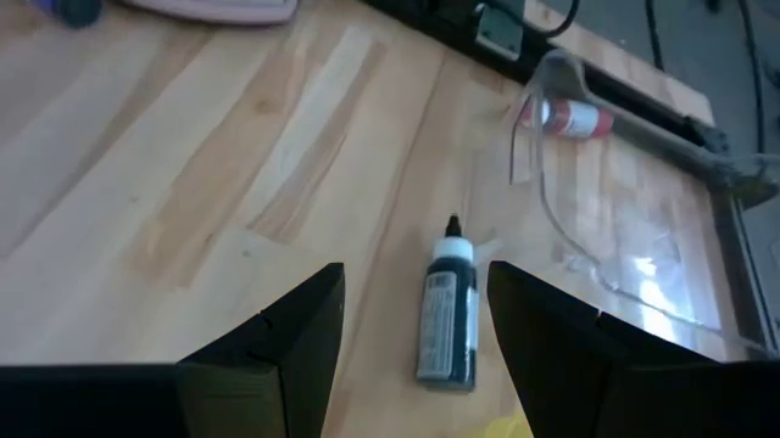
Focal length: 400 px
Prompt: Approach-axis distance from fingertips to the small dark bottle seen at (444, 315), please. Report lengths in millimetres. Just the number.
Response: 109

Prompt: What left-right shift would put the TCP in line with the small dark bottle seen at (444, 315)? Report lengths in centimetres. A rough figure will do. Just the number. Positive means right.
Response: 2

